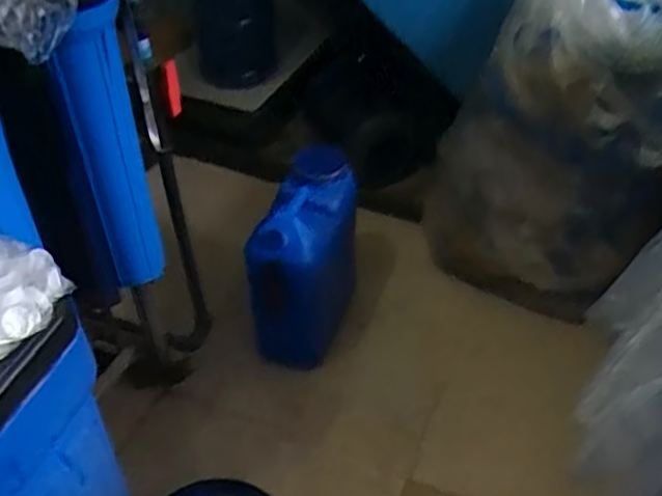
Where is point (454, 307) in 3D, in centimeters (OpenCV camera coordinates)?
(29.3, 14.1, 162.4)

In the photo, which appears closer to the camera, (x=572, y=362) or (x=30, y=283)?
(x=30, y=283)

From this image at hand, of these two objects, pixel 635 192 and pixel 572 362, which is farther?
pixel 572 362

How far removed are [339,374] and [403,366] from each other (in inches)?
5.78

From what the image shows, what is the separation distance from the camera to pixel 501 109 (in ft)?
4.566

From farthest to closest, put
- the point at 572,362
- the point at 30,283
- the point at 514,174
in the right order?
the point at 572,362 > the point at 514,174 > the point at 30,283

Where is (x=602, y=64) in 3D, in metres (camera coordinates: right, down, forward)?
(0.469, -0.316, 1.186)

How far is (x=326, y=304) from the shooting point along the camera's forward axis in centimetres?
148.1

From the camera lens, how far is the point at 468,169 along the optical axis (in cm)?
154.1

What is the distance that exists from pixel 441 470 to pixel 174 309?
2.302 feet

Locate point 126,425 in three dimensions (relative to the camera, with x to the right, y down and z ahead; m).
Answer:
(-0.449, 0.390, 1.503)

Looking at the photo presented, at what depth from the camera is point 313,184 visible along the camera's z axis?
1.351m

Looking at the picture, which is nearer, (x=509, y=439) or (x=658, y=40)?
(x=658, y=40)

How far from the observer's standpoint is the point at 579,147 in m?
1.282

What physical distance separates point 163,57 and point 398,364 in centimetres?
90.9

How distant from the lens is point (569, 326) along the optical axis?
5.254ft

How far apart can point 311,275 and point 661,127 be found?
0.705 metres

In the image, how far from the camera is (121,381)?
147.8 cm

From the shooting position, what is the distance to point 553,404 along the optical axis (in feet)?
5.145

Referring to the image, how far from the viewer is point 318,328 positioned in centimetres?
151.0

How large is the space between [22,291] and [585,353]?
1.280 m

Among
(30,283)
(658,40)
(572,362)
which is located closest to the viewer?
(30,283)

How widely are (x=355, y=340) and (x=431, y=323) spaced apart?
0.186m
